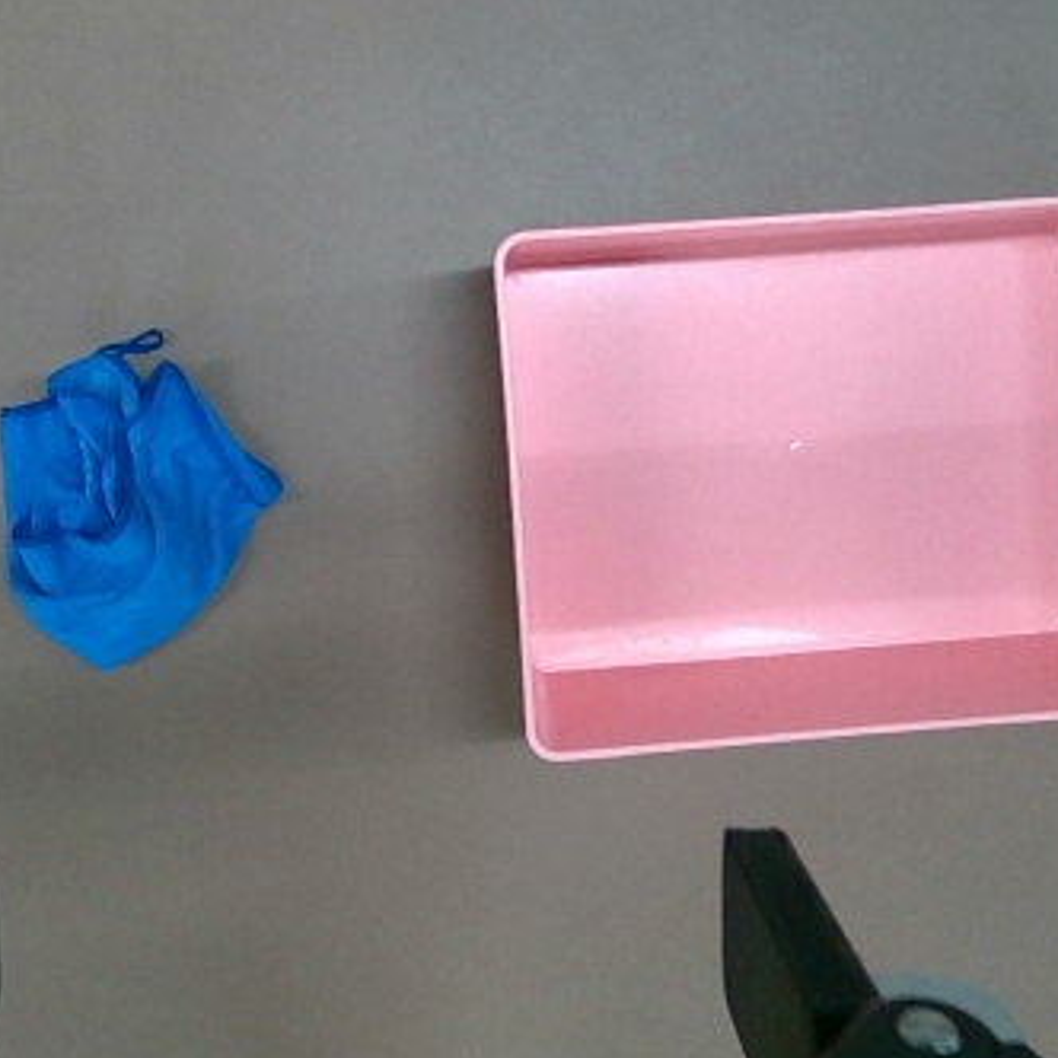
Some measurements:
Query: What is the Euclidean distance between the pink bin near 862,473 and the blue cloth trash near 132,489? Use a full sentence.
Result: From the pink bin near 862,473 to the blue cloth trash near 132,489 it is 37.7 centimeters.
Query: Is the blue cloth trash near 132,489's width bigger than 30 centimeters?
Result: no
Query: Find the distance between the pink bin near 862,473 and the camera. Use a full sentence.
Result: From the lens, the pink bin near 862,473 is about 64.6 centimeters away.
